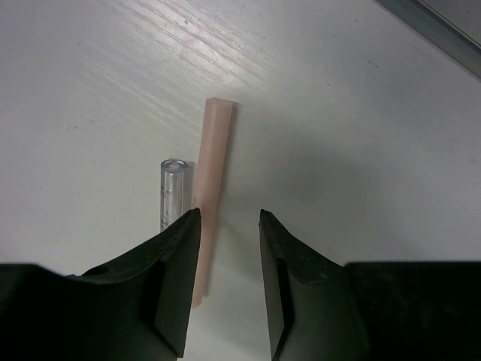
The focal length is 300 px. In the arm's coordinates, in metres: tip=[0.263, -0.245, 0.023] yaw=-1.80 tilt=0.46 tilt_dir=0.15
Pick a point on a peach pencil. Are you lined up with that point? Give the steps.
Peach pencil: pixel (212, 181)
Going straight down, the gripper lands at: (237, 199)
Gap right in the picture: about -0.013 m
Gap up in the picture: about 0.012 m
Picture right, in the arm's axes = (cos(yaw), sin(yaw)) = (cos(-1.80), sin(-1.80)) = (-0.227, -0.974)
Picture up, in the arm's axes = (-sin(yaw), cos(yaw)) = (0.974, -0.227)
Move = gap right * picture right + gap up * picture up = -0.013 * (-0.227, -0.974) + 0.012 * (0.974, -0.227) = (0.015, 0.010) m
Goal = tip + move = (0.263, -0.245) + (0.015, 0.010) = (0.278, -0.235) m
Distance to move = sqrt(0.015^2 + 0.010^2) = 0.018 m
Lined up (within 0.02 m)? 0.018 < 0.02, so yes
